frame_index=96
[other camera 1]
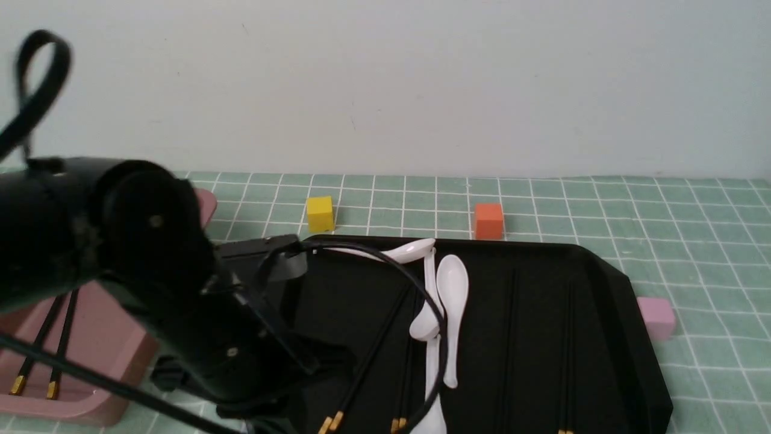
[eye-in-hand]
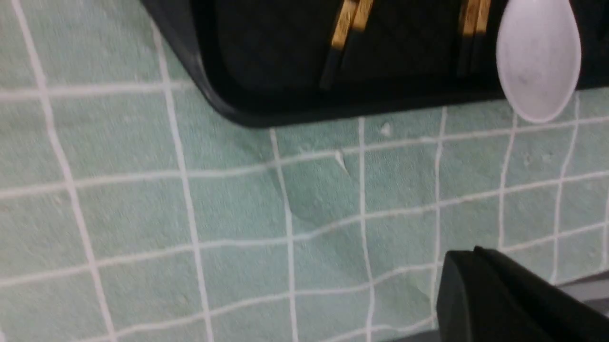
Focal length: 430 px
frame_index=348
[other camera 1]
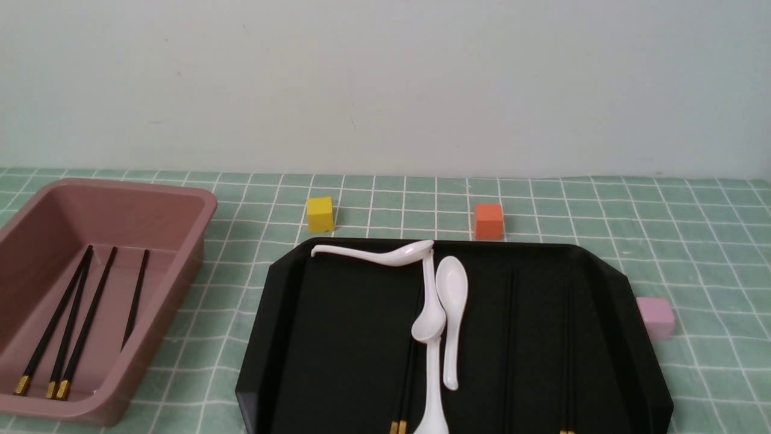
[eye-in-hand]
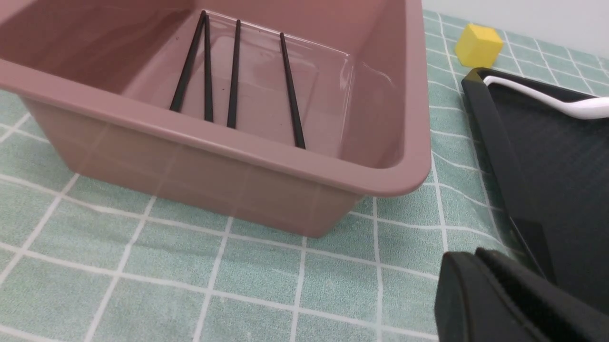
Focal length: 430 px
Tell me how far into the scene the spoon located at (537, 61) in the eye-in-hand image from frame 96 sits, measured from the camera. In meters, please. 0.244 meters
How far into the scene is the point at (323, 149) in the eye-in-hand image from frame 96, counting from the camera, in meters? 0.237 meters
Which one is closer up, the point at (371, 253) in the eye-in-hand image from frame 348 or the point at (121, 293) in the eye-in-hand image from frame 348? The point at (121, 293) in the eye-in-hand image from frame 348
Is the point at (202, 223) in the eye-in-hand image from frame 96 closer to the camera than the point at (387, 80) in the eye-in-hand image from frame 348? Yes
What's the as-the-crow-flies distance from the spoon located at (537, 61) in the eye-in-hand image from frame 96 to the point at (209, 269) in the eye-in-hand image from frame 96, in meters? 0.218 meters
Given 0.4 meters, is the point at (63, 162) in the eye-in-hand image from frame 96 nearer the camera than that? Yes
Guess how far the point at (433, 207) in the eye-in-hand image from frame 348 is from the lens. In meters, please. 0.310 meters
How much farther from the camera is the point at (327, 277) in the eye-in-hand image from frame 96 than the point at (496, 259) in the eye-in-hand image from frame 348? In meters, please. 0.161 meters
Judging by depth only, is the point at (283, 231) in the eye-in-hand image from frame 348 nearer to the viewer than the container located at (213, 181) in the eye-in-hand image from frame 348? No
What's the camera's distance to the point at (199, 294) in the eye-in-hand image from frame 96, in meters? 0.242 meters
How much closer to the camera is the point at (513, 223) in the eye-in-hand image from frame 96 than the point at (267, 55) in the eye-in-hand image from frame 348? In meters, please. 0.091 meters
